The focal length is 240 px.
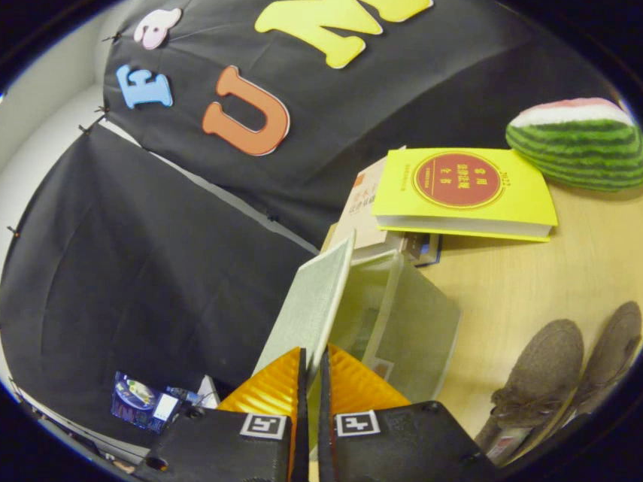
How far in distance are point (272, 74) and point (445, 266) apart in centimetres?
63.2

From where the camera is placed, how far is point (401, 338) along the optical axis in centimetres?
19.4

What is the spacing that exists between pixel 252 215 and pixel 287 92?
0.659 m

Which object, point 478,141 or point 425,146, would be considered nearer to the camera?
point 478,141

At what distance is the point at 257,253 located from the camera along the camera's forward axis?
40.13 inches

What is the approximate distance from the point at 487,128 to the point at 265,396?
0.630 metres

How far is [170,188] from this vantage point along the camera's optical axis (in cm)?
91.9

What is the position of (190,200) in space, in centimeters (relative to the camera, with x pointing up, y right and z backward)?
(21.1, -57.7, -94.9)

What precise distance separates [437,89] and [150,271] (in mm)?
1251

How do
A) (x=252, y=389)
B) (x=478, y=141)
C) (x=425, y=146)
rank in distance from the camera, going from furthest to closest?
(x=425, y=146) → (x=478, y=141) → (x=252, y=389)

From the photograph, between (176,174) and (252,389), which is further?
(176,174)

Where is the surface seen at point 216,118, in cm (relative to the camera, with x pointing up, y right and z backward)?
(47.9, -34.7, -65.8)

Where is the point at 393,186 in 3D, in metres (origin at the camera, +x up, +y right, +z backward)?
(0.096, 0.111, -0.351)

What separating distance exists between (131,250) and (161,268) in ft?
0.600

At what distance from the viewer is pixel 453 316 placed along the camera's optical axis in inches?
10.58

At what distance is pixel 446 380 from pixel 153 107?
50.86 inches

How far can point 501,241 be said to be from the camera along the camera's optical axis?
292 millimetres

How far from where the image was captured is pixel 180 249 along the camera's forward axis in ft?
3.040

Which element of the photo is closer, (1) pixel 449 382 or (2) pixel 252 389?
(2) pixel 252 389

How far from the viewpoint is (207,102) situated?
1.984ft

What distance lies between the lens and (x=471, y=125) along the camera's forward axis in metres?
0.406

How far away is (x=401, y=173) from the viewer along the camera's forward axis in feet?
1.188

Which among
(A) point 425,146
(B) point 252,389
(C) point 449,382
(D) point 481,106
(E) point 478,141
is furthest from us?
(A) point 425,146
